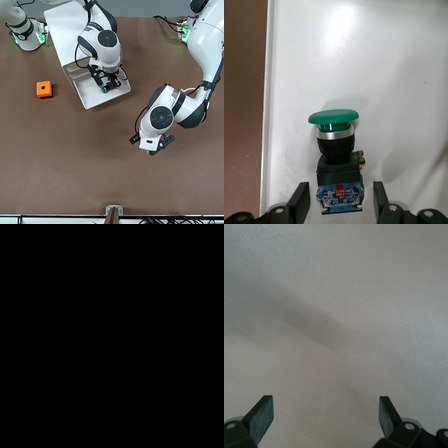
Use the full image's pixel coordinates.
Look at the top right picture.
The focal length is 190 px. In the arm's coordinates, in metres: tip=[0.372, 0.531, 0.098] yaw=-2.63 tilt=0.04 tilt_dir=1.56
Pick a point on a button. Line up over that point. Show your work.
Button: at (336, 159)
Where the gripper would land: (341, 185)
Error right in the image ≈ -0.004 m
Error up in the image ≈ 0.022 m
Image right, in the arm's axes = (cos(yaw), sin(yaw)) = (cos(-2.63), sin(-2.63)) = (-0.872, -0.490)
Image up, in the arm's axes = (-sin(yaw), cos(yaw)) = (0.490, -0.872)
Move = error right * image right + error up * image up = -0.004 * (-0.872, -0.490) + 0.022 * (0.490, -0.872) = (0.014, -0.017) m
Goal = tip + move = (0.372, 0.531) + (0.014, -0.017) = (0.386, 0.514) m
Distance to move = sqrt(0.014^2 + (-0.017)^2) = 0.022 m
Lined up before the move (within 0.02 m)? 0.022 >= 0.02, so no
